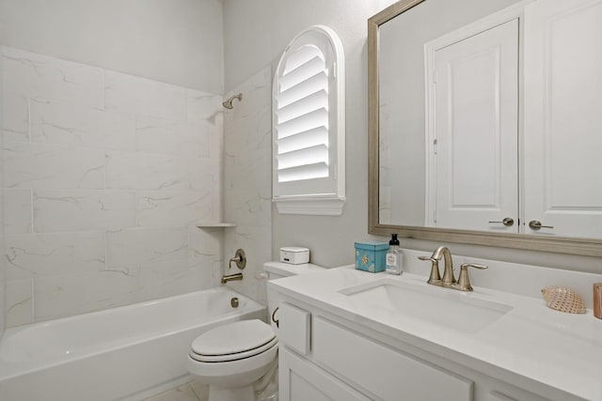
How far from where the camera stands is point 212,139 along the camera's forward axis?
8.20 feet

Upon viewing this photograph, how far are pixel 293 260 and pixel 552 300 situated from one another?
3.64 ft

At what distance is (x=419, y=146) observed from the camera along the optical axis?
1.18 meters

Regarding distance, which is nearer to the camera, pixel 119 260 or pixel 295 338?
pixel 295 338

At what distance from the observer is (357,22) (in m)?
1.42

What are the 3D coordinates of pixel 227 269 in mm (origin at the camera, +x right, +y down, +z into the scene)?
(-615, 580, 2518)

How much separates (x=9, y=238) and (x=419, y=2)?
7.92 feet

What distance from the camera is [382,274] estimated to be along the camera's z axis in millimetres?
1152

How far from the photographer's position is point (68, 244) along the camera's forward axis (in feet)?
6.22

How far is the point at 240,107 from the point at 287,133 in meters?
0.73

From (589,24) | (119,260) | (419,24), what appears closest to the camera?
(589,24)

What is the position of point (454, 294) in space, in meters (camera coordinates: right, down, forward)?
(0.46, 0.28, 0.90)

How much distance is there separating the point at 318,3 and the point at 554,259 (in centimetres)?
160

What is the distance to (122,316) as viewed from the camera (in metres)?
2.03

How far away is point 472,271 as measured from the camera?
1.00m

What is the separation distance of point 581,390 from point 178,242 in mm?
2313

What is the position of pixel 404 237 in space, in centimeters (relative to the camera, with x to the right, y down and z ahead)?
(42, 15, 122)

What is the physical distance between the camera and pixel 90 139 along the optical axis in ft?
6.44

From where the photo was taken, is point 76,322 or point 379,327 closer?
point 379,327

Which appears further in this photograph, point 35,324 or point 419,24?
point 35,324

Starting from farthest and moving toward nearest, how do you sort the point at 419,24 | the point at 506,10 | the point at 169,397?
the point at 169,397
the point at 419,24
the point at 506,10

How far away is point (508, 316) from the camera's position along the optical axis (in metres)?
0.74

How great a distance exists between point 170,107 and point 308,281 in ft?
6.14
